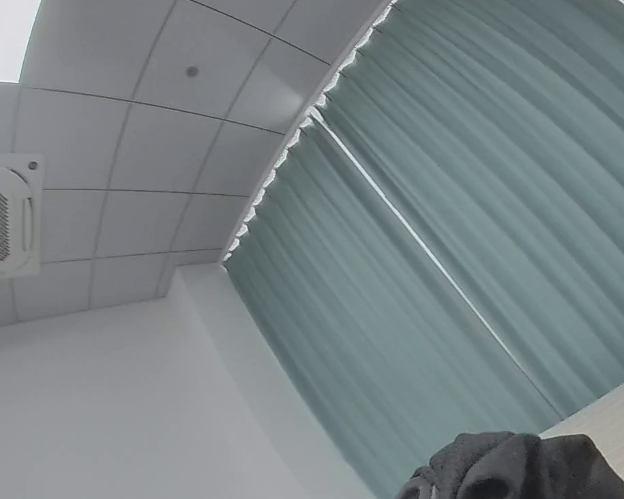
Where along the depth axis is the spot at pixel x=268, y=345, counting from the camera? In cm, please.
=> roughly 301.2 centimetres
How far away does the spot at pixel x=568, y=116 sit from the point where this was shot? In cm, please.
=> roughly 137.1 centimetres
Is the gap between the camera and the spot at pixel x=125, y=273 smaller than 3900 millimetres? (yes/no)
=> yes
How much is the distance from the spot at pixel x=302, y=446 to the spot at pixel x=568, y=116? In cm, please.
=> roughly 272.8 centimetres
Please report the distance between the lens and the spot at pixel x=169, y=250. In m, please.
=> roughly 3.001 metres
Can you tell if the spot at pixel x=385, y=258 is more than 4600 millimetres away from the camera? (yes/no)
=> no
